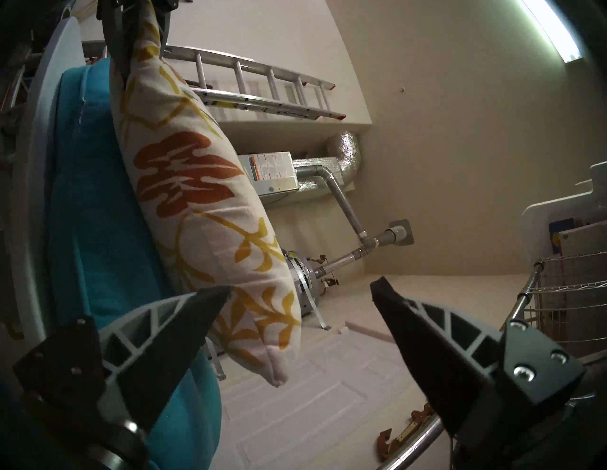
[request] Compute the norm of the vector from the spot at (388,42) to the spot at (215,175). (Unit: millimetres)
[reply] The distance is about 2779 millimetres.
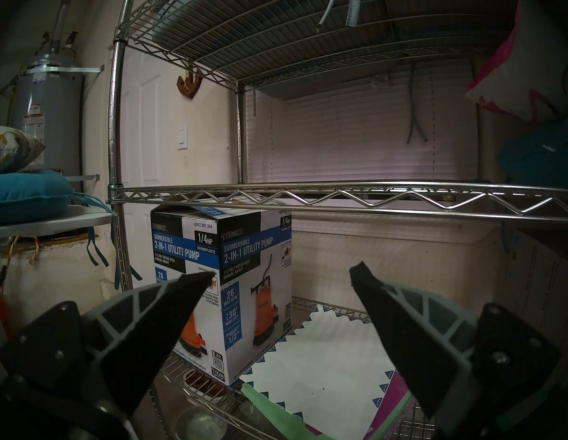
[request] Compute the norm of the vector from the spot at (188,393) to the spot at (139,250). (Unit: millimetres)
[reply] The distance is about 1205 millimetres.
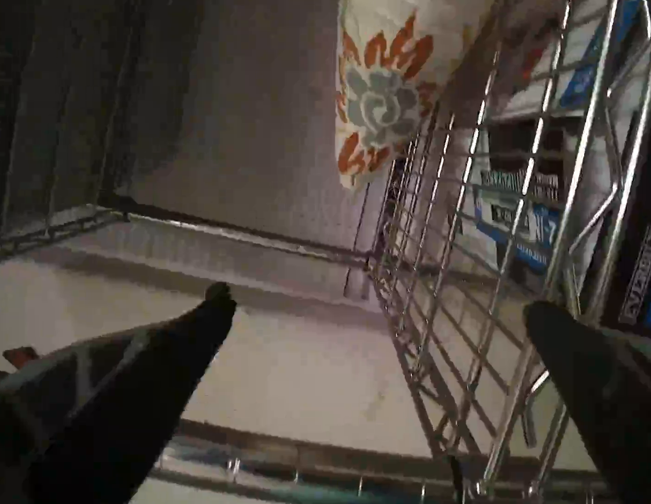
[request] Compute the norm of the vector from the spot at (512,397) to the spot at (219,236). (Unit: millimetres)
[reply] The distance is about 474 millimetres.
